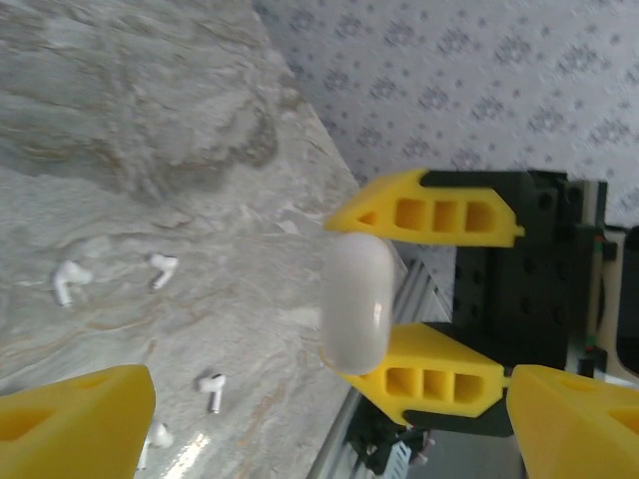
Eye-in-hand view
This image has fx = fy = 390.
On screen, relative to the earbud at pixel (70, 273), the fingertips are lower.
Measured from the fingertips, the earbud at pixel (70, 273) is 0.264 metres away.
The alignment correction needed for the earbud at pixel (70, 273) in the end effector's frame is 0.185 metres left and 0.075 metres down.
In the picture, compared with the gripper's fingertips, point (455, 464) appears lower.
